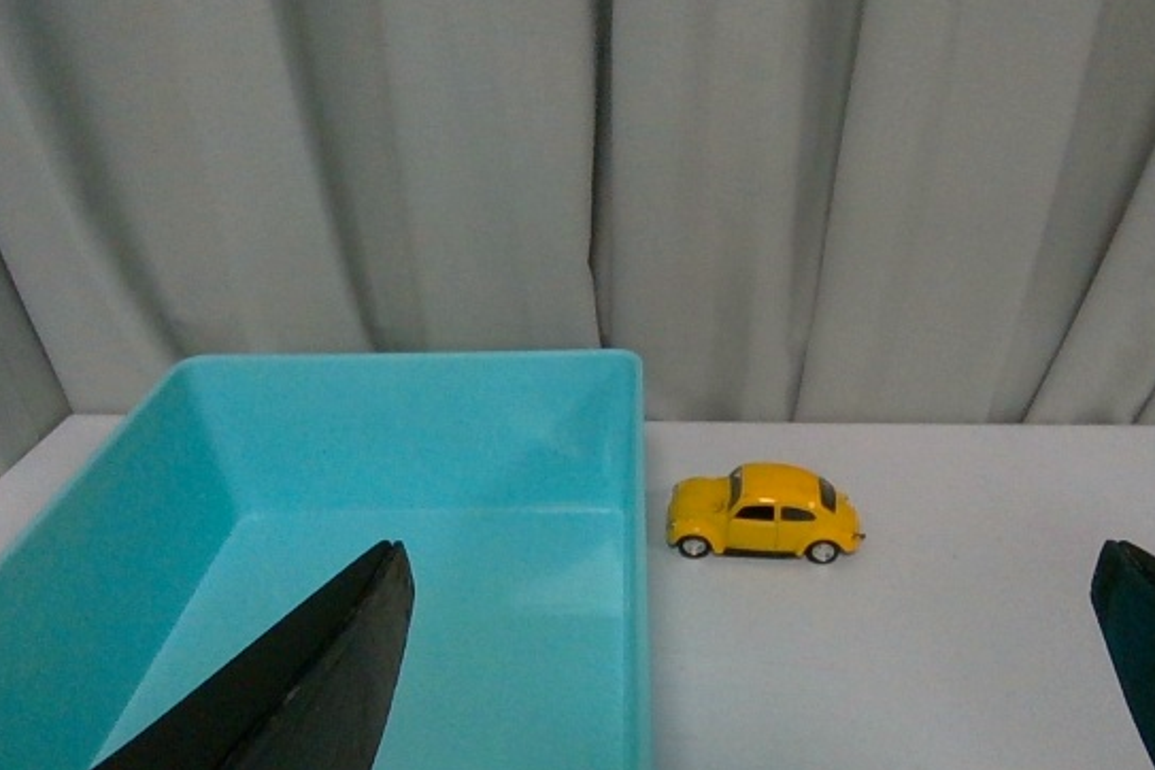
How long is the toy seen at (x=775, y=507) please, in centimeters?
10.0

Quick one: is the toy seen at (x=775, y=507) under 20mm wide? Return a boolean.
false

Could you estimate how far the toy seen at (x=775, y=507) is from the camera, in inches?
17.5

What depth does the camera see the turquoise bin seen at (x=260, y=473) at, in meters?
0.472

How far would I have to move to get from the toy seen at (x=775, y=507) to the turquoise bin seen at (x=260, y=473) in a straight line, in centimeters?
28.5

